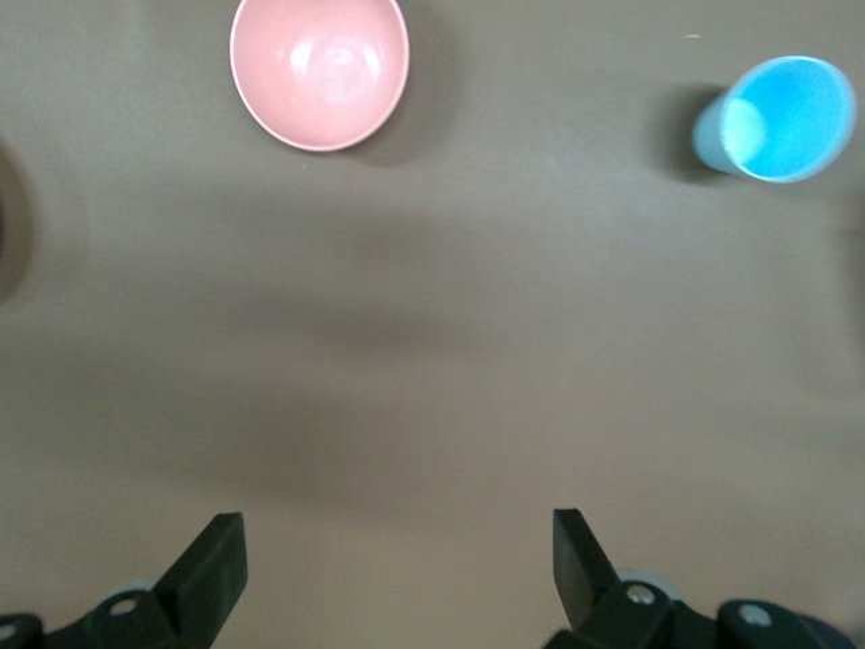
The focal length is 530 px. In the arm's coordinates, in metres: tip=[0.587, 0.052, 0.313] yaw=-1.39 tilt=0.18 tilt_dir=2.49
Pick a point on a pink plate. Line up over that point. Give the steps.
Pink plate: pixel (319, 66)
Where the gripper would land: (466, 311)
Error right in the picture ≈ -0.119 m
Error up in the picture ≈ 0.204 m
Picture right, in the arm's axes = (cos(yaw), sin(yaw)) = (cos(-1.39), sin(-1.39)) = (0.180, -0.984)
Picture up, in the arm's axes = (-sin(yaw), cos(yaw)) = (0.984, 0.180)
Move = error right × picture right + error up × picture up = -0.119 × (0.180, -0.984) + 0.204 × (0.984, 0.180) = (0.179, 0.154) m
Target = tip + move = (0.587, 0.052) + (0.179, 0.154) = (0.766, 0.206) m
Distance to move = √(0.179² + 0.154²) = 0.236 m
Lined up already (within 0.02 m)? 0.236 ≥ 0.02, so no
